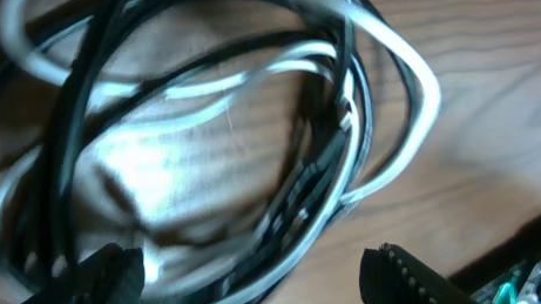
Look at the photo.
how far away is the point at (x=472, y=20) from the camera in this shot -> around 7.2 inches
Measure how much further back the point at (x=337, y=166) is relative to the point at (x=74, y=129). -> around 2.4 inches
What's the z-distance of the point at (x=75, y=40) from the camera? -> around 3.8 inches
